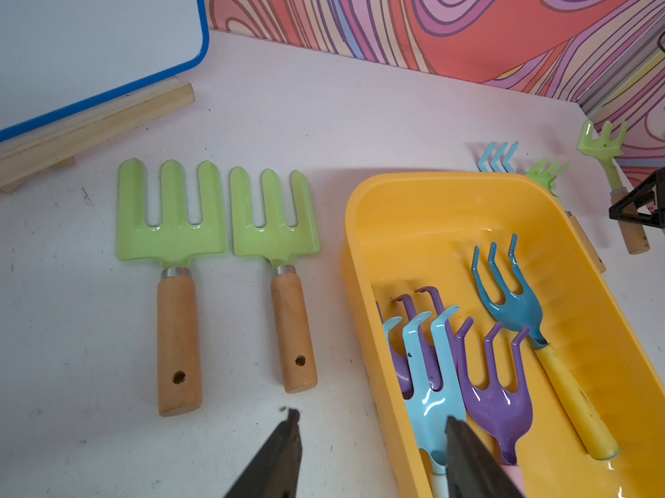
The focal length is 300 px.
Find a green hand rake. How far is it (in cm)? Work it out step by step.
Pixel: (174, 241)
Endpoints: (167, 416), (174, 161)
Size in the image = sqrt((174 - 167)^2 + (416 - 161)^2) = 255 px
Real size ≈ 18.4 cm
Distance = focal length * real size / size in the image = 300 * 18.4 / 255 = 21.6 cm
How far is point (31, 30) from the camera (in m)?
0.164
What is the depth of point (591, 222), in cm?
46.1
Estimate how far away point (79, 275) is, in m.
0.198
